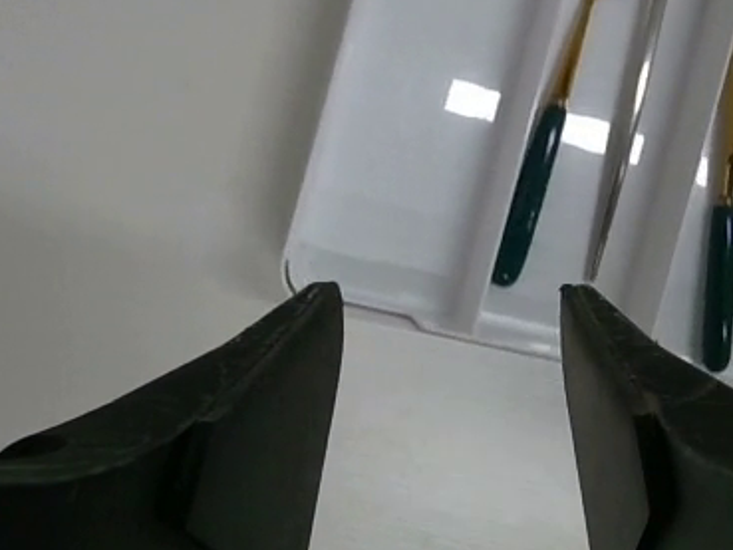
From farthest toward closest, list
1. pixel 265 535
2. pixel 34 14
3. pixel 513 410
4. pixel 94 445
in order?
1. pixel 513 410
2. pixel 34 14
3. pixel 265 535
4. pixel 94 445

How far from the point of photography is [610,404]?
0.296ft

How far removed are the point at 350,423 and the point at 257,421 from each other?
0.877 ft

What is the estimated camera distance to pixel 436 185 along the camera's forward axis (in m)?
0.34

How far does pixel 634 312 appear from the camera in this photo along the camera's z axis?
35.8cm

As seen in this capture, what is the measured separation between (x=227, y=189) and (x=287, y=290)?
50 mm

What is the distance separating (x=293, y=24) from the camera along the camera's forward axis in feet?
1.09

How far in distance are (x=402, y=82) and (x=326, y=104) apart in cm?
3.4

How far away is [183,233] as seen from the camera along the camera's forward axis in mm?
342

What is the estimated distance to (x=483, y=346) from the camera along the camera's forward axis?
36.3cm

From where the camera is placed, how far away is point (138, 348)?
0.35 m

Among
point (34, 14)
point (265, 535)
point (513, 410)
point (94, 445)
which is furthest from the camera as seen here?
point (513, 410)

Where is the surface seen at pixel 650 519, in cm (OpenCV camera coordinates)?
(2.7, 2.3, 7.2)

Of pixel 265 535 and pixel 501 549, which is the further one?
pixel 501 549

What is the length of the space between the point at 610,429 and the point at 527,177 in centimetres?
25.9

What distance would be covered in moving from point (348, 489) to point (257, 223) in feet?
0.42

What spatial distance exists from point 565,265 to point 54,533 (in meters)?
0.32

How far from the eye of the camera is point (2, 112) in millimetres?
328

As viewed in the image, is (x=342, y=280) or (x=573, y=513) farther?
(x=573, y=513)

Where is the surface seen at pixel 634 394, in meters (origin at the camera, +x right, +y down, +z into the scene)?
(0.031, 0.014, 0.087)

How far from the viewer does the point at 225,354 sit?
4.34 inches

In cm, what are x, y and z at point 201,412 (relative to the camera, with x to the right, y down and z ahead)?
(-1.8, 1.5, 9.0)
